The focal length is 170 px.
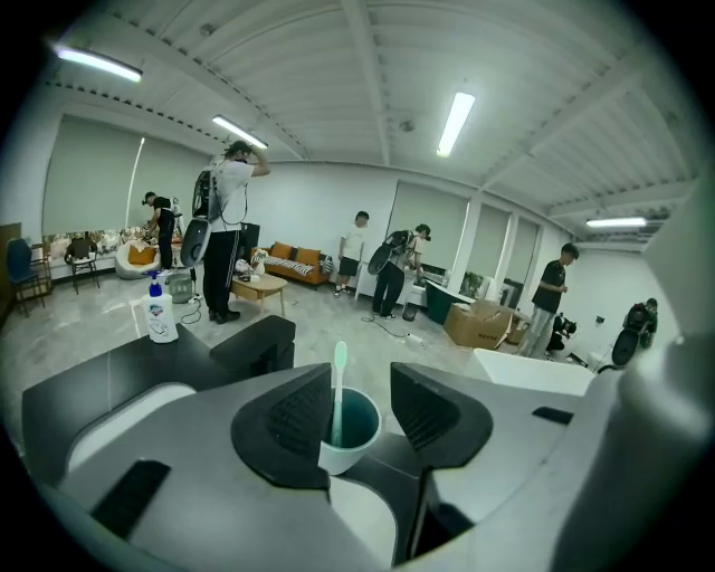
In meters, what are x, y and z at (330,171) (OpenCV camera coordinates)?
(-0.678, -2.475, 3.279)

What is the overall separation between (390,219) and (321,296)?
2.101m

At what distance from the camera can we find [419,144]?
2234 millimetres

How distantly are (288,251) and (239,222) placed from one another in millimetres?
2222

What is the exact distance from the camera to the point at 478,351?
0.932 meters

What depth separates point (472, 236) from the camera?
9.826ft

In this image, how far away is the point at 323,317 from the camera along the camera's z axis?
2.172 meters

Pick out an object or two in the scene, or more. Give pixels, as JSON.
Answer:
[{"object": "cup", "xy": [344, 456]}]

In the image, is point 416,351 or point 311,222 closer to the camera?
point 416,351

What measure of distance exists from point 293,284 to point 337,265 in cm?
103.0

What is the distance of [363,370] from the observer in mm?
1387

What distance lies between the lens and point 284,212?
3.601m

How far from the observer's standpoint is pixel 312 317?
2.088m

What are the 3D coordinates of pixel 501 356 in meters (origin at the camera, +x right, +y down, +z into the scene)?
(0.943, 0.494, 0.889)

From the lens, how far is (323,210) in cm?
346.1

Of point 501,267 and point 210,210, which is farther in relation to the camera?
point 501,267

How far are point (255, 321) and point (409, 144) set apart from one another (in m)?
3.471

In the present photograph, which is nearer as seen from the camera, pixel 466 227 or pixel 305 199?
pixel 466 227
